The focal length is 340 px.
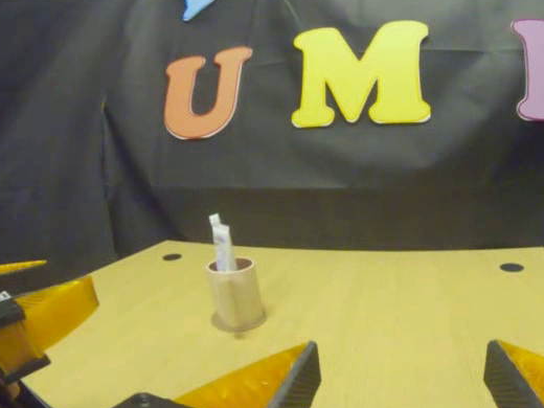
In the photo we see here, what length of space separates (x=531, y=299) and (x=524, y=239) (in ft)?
1.082

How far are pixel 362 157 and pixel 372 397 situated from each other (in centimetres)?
62.7

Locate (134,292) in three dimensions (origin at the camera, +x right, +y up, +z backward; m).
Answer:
(-0.318, -0.204, -0.666)

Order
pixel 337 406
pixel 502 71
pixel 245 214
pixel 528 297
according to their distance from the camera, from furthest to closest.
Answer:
pixel 245 214 → pixel 502 71 → pixel 528 297 → pixel 337 406

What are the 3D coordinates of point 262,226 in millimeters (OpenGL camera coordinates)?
(-29, -69, -928)

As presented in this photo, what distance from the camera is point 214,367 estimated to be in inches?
15.30

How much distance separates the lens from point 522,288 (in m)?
0.456

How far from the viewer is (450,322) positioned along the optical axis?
41.0 centimetres

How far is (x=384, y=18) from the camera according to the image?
2.382 feet

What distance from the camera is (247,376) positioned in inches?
4.67

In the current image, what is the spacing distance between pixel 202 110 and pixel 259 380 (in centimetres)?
94.4

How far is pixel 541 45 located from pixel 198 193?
3.380 ft

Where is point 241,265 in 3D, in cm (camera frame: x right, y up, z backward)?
(-5.8, -11.6, -57.1)

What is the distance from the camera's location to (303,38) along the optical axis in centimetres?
82.5

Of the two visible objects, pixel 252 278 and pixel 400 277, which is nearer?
pixel 252 278

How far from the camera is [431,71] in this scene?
688 mm

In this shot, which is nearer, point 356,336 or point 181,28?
point 356,336

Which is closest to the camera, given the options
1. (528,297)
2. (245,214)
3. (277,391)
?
(277,391)

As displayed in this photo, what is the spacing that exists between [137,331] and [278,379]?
0.478 meters

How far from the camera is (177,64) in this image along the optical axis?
0.986 m

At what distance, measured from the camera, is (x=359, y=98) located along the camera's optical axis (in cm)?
77.6

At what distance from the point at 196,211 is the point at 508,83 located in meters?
0.932

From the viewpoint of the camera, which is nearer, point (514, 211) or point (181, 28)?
point (514, 211)
